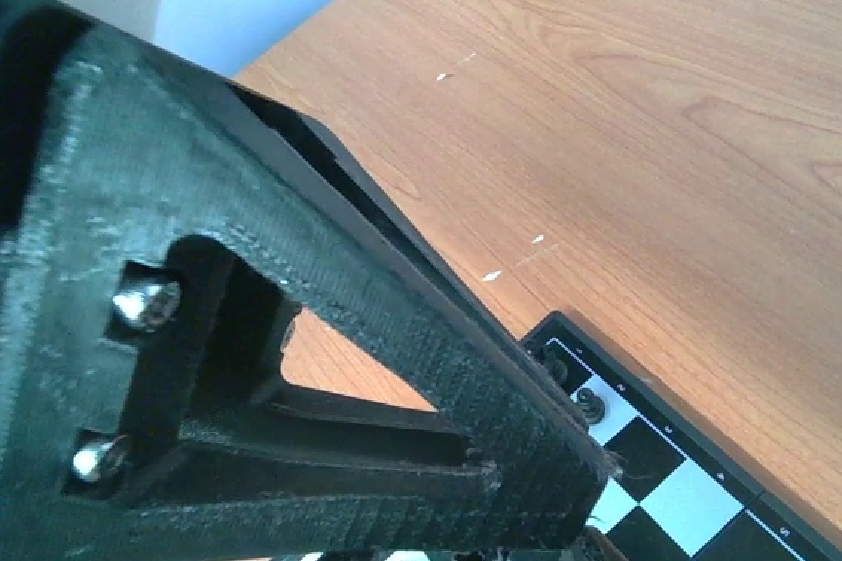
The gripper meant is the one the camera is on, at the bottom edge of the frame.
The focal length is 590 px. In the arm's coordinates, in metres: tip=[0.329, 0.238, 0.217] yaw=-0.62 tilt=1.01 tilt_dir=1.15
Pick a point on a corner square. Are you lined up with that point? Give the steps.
Corner square: at (646, 456)
Spot straight below the gripper: (469, 558)
Gap right in the picture ≈ 0.028 m
Gap up in the picture ≈ 0.079 m
Picture right, in the arm's axes = (cos(yaw), sin(yaw)) = (cos(-0.62), sin(-0.62)) = (0.814, -0.581)
Picture up, in the arm's axes = (-sin(yaw), cos(yaw)) = (0.581, 0.814)
Move = gap right × picture right + gap up × picture up = 0.028 × (0.814, -0.581) + 0.079 × (0.581, 0.814) = (0.069, 0.048) m
New position = tip + move = (0.329, 0.238) + (0.069, 0.048) = (0.398, 0.286) m
Length of the move = √(0.069² + 0.048²) = 0.084 m
Lined up (within 0.02 m)? 0.084 ≥ 0.02, so no
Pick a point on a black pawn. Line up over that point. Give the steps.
Black pawn: at (592, 404)
Spot straight below the gripper: (469, 558)
Gap right in the picture ≈ 0.007 m
Gap up in the picture ≈ 0.108 m
Picture right, in the arm's axes = (cos(yaw), sin(yaw)) = (cos(-0.62), sin(-0.62)) = (0.814, -0.581)
Picture up, in the arm's axes = (-sin(yaw), cos(yaw)) = (0.581, 0.814)
Move = gap right × picture right + gap up × picture up = 0.007 × (0.814, -0.581) + 0.108 × (0.581, 0.814) = (0.068, 0.084) m
New position = tip + move = (0.329, 0.238) + (0.068, 0.084) = (0.397, 0.322) m
Length of the move = √(0.068² + 0.084²) = 0.108 m
Lined up before moving (within 0.02 m)? 0.108 ≥ 0.02, so no
